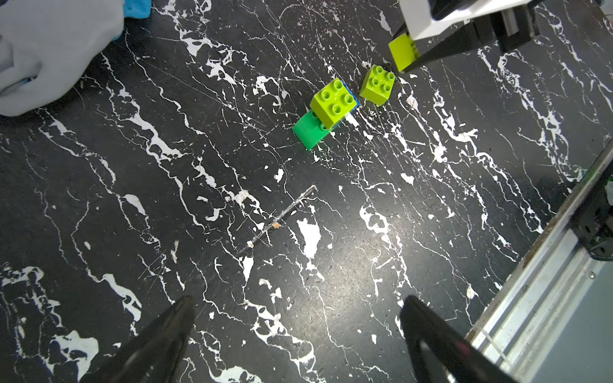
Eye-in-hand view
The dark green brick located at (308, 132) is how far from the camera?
Around 24 cm
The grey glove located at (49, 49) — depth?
Around 19 cm
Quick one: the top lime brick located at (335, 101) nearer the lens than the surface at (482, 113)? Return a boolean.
True
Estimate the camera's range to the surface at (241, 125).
Around 24 cm
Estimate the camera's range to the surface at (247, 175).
Around 24 cm
